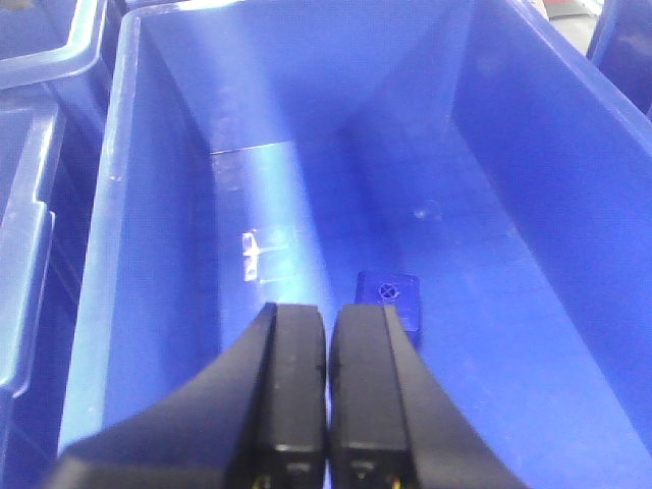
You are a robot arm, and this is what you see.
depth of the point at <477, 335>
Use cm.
It's about 40.6 centimeters away.

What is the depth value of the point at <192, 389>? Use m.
I'd estimate 0.080 meters.

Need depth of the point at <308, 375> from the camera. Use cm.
I'd say 9.3 centimeters.

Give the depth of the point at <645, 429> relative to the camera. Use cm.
Depth: 34.0 centimeters.

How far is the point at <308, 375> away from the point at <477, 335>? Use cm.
It's about 34.6 centimeters.

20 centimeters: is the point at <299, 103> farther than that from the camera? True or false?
True.

